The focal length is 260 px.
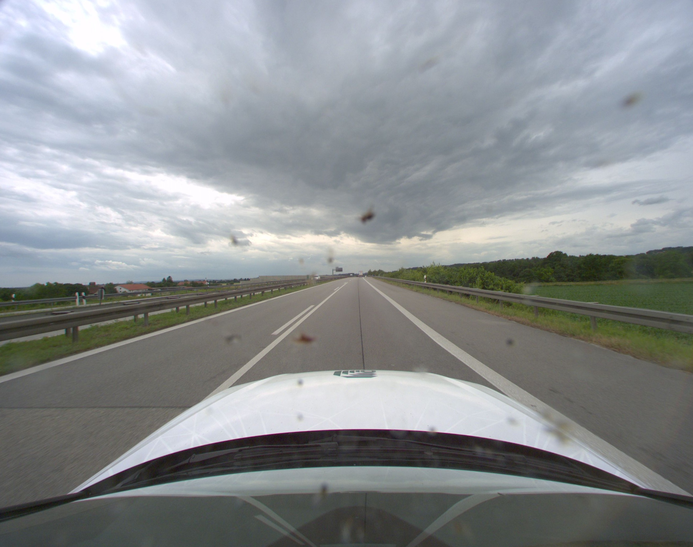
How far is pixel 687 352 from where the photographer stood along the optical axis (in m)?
4.70

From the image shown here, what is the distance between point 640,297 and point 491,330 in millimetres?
101074

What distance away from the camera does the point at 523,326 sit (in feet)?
23.3

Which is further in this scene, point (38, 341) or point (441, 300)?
point (441, 300)

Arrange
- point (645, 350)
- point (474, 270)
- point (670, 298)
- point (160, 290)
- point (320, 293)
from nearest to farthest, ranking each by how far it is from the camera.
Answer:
1. point (645, 350)
2. point (320, 293)
3. point (474, 270)
4. point (160, 290)
5. point (670, 298)

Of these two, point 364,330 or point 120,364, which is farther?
point 364,330

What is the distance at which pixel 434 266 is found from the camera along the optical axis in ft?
98.2

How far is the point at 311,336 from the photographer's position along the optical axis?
6427 millimetres

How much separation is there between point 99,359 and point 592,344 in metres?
9.49

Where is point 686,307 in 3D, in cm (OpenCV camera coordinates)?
(6887, 712, 5323)

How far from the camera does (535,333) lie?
20.5 feet

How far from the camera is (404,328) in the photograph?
23.2 ft

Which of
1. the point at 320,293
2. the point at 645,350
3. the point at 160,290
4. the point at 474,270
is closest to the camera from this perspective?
the point at 645,350

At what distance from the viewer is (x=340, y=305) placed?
12716 millimetres

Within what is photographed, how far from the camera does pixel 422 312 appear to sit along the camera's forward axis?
1005cm

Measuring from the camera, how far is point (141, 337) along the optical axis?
652cm

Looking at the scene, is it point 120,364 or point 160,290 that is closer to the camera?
point 120,364

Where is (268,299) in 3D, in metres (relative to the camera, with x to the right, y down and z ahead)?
(-5.15, 1.70, 16.15)

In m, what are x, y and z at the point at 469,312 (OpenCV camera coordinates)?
(4.45, 1.50, 9.76)

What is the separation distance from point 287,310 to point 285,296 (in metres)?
7.76

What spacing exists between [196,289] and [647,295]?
4550 inches

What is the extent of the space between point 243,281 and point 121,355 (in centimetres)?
5108

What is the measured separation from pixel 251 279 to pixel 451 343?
5679cm
